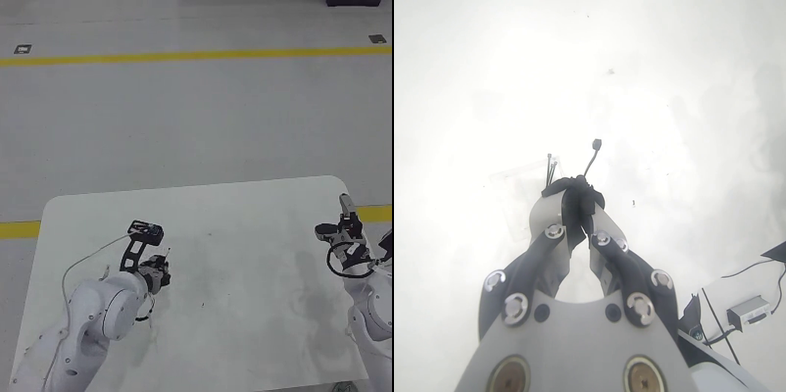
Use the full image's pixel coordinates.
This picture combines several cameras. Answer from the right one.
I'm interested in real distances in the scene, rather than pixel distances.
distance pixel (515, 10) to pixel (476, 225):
31 cm
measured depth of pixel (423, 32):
20 cm
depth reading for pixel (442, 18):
21 cm
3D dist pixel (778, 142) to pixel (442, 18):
58 cm
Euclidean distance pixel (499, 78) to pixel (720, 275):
51 cm
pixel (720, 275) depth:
34 cm
